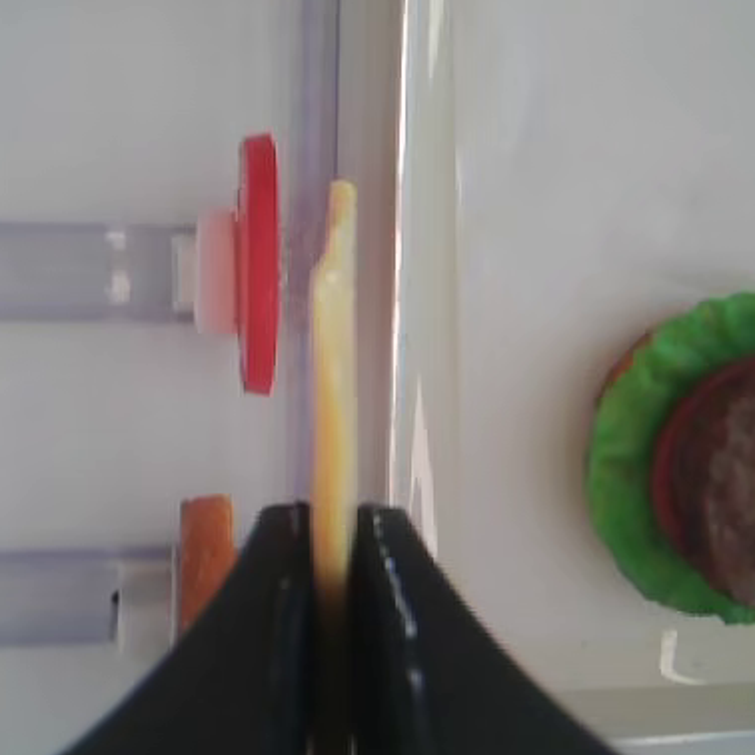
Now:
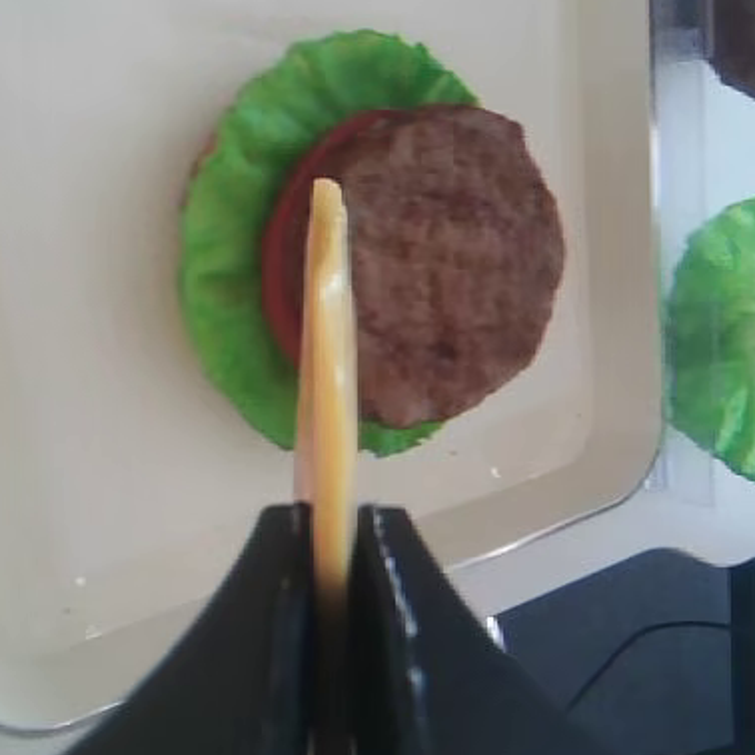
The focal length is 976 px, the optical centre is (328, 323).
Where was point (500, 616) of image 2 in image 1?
out of view
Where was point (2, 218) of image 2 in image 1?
[472, 393]
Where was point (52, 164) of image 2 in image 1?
[511, 360]
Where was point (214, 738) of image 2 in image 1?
on the gripper
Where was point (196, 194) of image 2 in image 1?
[611, 400]
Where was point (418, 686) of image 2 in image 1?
on the gripper
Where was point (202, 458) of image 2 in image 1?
[581, 590]
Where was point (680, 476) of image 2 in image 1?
out of view
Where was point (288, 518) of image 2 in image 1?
on the gripper
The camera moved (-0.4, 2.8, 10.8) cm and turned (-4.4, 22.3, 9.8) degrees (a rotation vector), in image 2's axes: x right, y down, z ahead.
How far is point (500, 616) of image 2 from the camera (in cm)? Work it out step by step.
Same point in image 1: out of view, so can't triangulate
Depth: about 35.6 cm
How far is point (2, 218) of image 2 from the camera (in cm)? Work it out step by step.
Same point in image 1: (472, 393)
Lens distortion: small
Without the rotation = (472, 393) rotated by (4.4, -22.3, -9.8) degrees = (92, 325)
Disparity in y = 325 - 218 = 107 px
Pixels from centre = 325 - 323 = 2 px
Depth = (focal length * move down - pixels from centre * move ahead) / disparity = (976 * 2.8 - 2 * 10.8) / 107 = (2732.8 - 21.6) / 107 = 2711.2 / 107 = 25.3 cm
